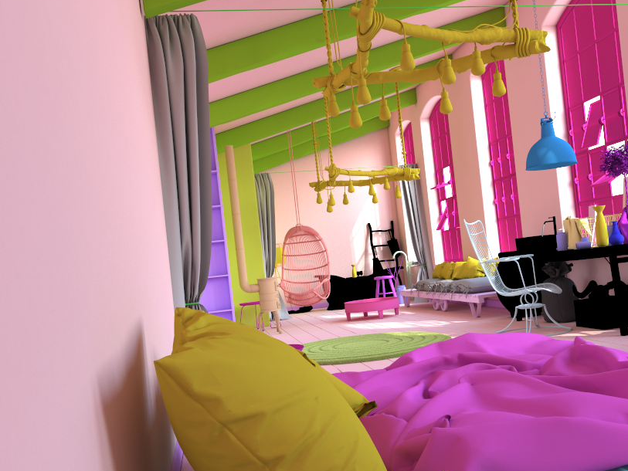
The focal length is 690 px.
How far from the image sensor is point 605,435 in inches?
74.2

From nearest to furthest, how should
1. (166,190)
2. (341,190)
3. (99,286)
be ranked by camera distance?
1. (99,286)
2. (166,190)
3. (341,190)

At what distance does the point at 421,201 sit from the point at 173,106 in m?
9.20

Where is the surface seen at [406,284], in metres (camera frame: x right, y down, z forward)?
(2.06, 1.09, 15.09)

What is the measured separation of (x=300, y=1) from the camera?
6.22 meters

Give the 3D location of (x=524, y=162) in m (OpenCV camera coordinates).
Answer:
(2.79, -0.97, 9.04)

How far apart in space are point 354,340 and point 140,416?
18.5 feet

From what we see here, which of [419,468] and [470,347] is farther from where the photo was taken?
[470,347]

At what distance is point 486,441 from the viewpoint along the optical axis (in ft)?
5.99

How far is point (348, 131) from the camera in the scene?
15.1 metres

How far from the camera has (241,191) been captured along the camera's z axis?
1156 centimetres

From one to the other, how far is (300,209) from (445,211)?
3.43 m

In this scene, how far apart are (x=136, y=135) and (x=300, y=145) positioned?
1188 cm

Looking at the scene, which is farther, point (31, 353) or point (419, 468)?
point (419, 468)

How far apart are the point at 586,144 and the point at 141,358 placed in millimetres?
6748

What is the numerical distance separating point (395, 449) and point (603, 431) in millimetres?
606

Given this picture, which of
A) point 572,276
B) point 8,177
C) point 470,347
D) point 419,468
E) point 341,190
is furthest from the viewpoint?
point 341,190

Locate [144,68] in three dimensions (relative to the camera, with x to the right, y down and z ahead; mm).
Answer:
(-1019, -1003, 4226)

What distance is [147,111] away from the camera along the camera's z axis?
406cm

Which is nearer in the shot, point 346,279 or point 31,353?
point 31,353

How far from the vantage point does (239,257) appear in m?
10.1

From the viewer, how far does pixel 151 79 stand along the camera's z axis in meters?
4.83

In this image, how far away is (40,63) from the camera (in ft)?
4.14
